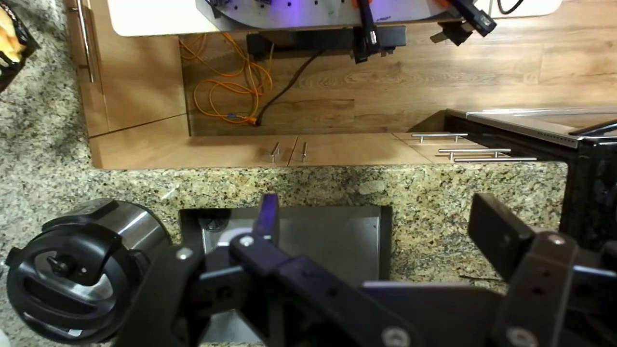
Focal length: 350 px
Q: In the actual world, the spot at pixel (x=4, y=243) is how far from the spot at pixel (x=406, y=221)? No need to be exact.
A: 39 inches
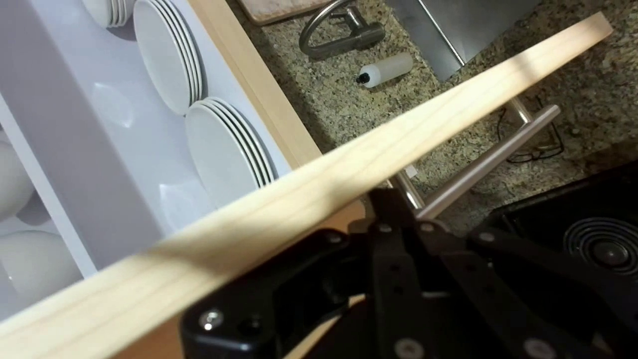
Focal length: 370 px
Q: In the actual world, the spot at pixel (x=233, y=169) is how far from the spot at pixel (x=234, y=252)? No need to be exact.
A: 21 inches
